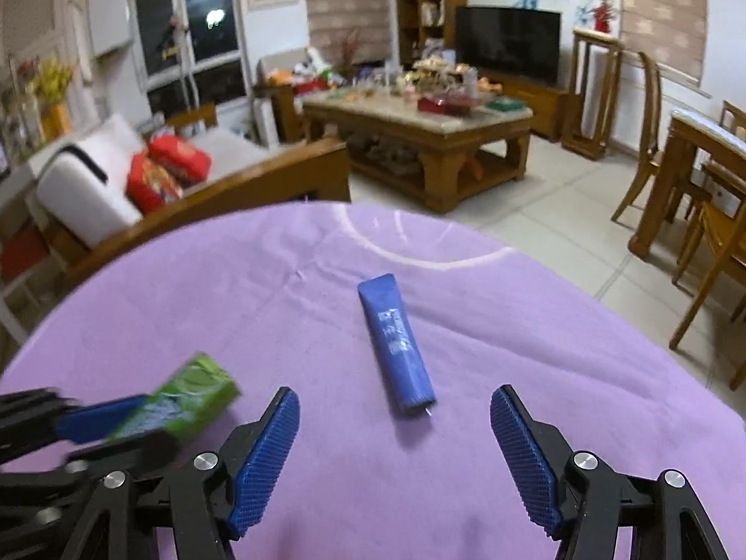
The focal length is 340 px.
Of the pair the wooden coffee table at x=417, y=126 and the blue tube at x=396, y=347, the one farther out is the wooden coffee table.
